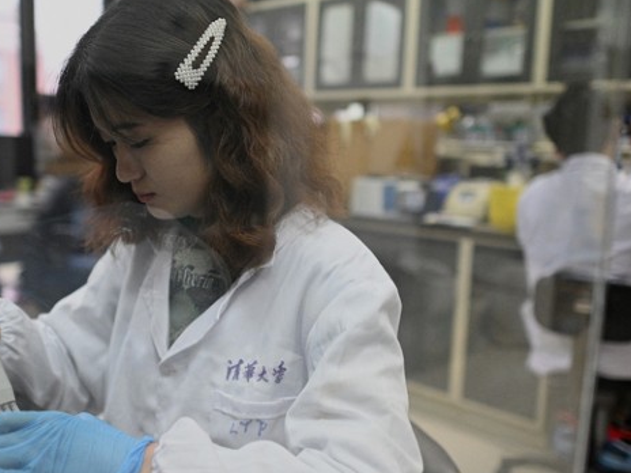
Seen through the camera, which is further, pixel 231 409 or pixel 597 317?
pixel 597 317

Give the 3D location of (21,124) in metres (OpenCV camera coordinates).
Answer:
(-0.36, -0.14, 0.79)

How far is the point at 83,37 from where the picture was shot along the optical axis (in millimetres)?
594

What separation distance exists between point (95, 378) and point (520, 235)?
2.21 metres

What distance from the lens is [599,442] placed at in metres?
2.63

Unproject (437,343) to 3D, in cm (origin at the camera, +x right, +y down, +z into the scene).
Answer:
(57, 51, 318)

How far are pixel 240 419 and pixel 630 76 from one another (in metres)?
2.74

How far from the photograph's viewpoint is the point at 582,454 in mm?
2198

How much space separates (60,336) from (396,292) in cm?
48

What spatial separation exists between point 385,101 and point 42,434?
3405 mm

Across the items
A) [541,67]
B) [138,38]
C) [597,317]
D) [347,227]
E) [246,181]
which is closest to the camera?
[138,38]

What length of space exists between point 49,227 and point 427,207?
2711 millimetres

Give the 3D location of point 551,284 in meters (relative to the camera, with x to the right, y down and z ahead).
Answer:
(0.87, 0.18, 2.55)

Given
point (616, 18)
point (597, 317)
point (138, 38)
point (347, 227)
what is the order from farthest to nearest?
point (616, 18), point (597, 317), point (347, 227), point (138, 38)

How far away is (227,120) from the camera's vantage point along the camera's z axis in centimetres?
62

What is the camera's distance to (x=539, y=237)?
264 cm

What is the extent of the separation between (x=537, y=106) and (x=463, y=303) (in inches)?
40.4

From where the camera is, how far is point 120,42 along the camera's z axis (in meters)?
0.56

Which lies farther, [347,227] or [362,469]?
[347,227]

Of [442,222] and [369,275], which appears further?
[442,222]

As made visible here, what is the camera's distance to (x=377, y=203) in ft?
11.3

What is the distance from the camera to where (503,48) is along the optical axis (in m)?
3.32

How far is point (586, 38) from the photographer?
9.70 feet
